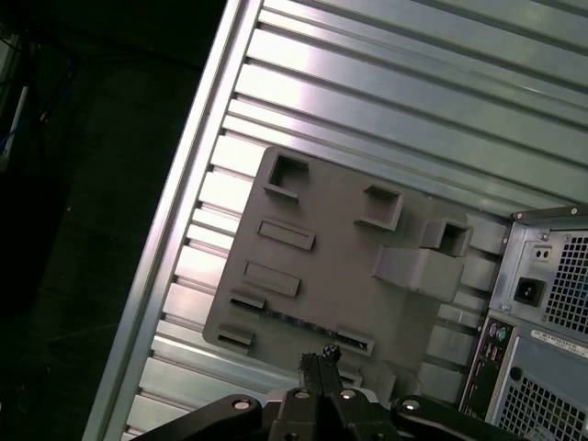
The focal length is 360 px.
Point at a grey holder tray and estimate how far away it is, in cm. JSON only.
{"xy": [342, 257], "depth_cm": 36.3}
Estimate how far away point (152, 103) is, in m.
1.179
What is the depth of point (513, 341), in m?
0.308
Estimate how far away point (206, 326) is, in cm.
36.0
